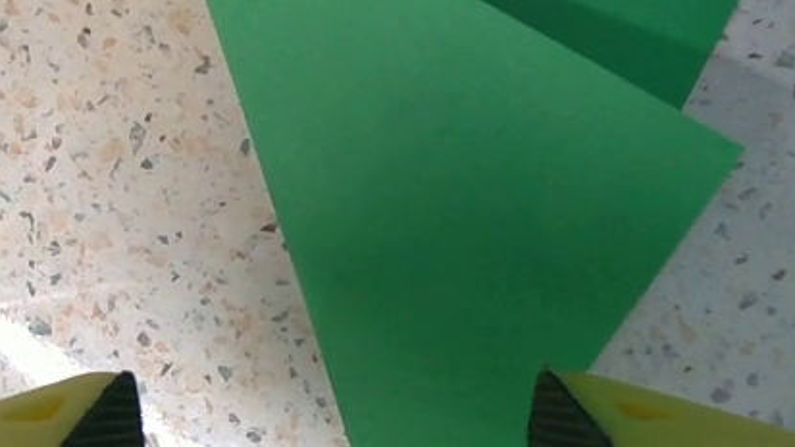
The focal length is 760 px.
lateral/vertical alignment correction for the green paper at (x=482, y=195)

24mm right; 8mm up

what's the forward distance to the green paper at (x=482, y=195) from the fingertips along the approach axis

38mm

